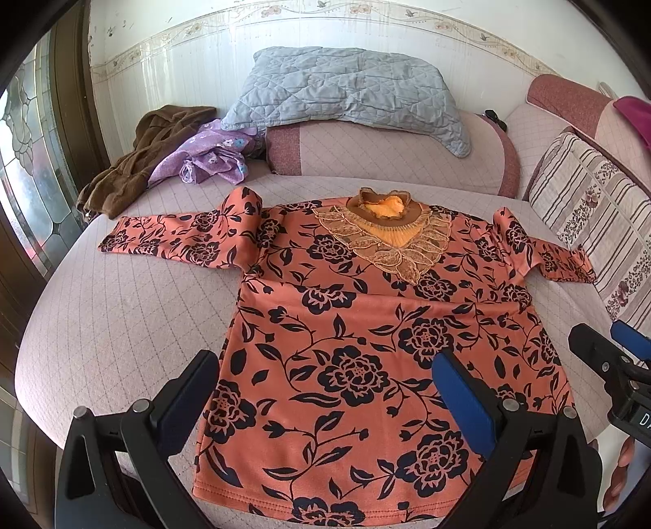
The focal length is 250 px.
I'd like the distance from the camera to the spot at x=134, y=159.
20.1 inches
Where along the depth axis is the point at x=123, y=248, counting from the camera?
15.5 inches
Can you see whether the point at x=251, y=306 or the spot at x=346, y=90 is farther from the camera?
the spot at x=346, y=90
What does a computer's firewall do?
It filters network traffic to block unwanted or unsafe connections.
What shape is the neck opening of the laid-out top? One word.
Round
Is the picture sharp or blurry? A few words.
Mostly sharp and clear
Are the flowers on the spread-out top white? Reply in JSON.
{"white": false, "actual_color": "black"}
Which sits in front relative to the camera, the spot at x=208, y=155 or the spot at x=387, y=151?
the spot at x=208, y=155
